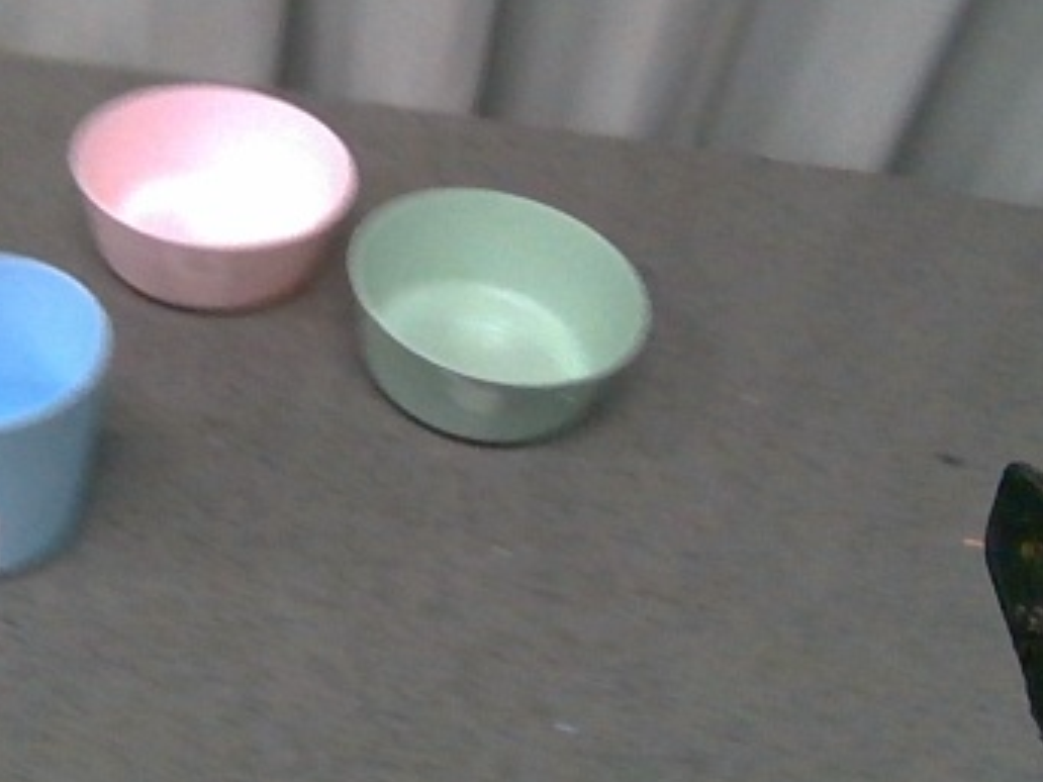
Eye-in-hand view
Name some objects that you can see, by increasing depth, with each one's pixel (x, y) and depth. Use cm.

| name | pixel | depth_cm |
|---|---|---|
| green bowl | [486, 316] | 53.2 |
| pink bowl | [195, 195] | 57.2 |

